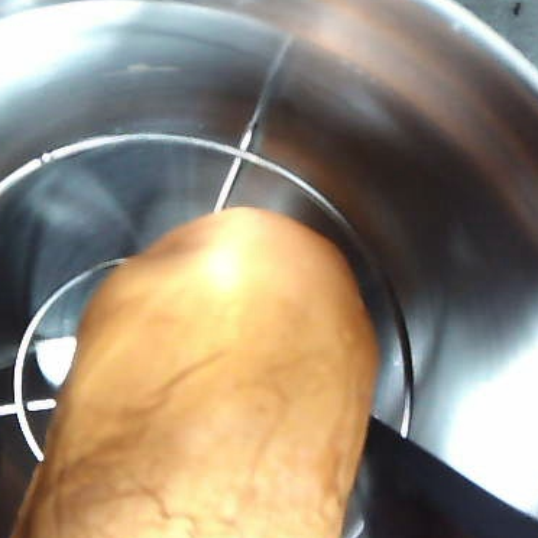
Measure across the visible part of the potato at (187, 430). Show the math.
Physical span ≈ 4.5 cm
Opposite edges: (59, 398), (355, 473)
Span in pixels = √((355 − 59)² + (473 − 398)²) = 305 px
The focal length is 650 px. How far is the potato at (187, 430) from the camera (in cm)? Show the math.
Distance = focal length × physical span ÷ span in pixels = 650 × 4.5 ÷ 305 = 9.6 cm
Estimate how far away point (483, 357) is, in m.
0.120
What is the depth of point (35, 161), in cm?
13.7
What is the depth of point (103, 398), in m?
0.094
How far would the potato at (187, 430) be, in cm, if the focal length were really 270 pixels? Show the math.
Distance = focal length × physical span ÷ span in pixels = 270 × 4.5 ÷ 305 = 4.0 cm
